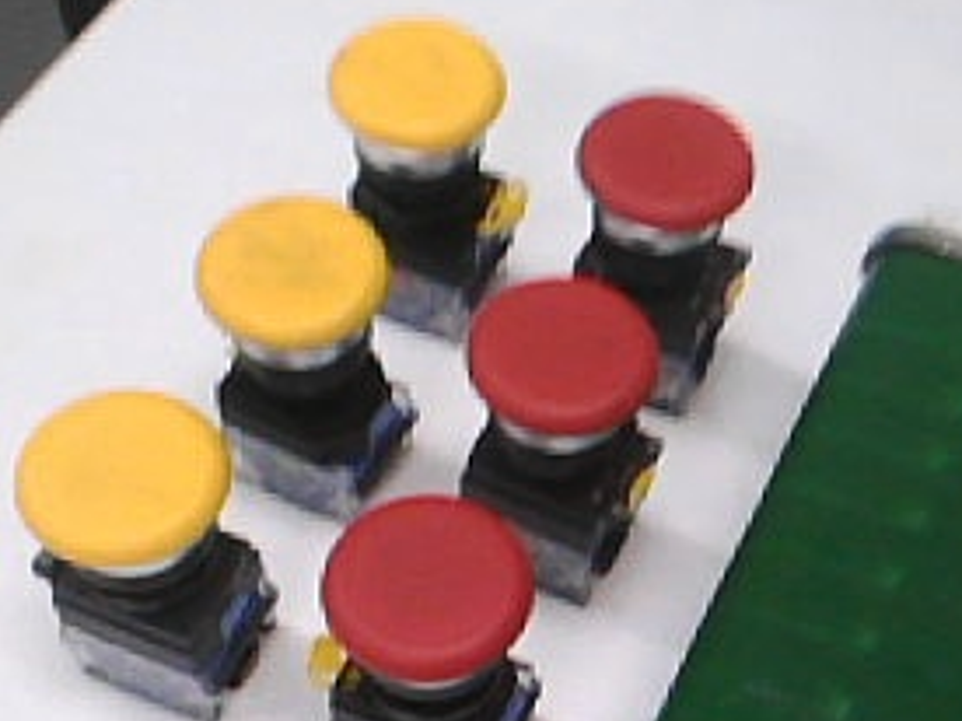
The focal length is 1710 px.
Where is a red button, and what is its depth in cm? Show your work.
Pixel: (428, 579)
Edges: (323, 591), (533, 591)
Apparent size = 533 - 323 = 210 px
True size: about 3.7 cm
Depth = focal length * true size / apparent size = 1710 * 3.7 / 210 = 30.1 cm
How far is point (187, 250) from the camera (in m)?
0.436
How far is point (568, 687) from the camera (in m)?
0.382
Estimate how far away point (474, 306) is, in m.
0.418
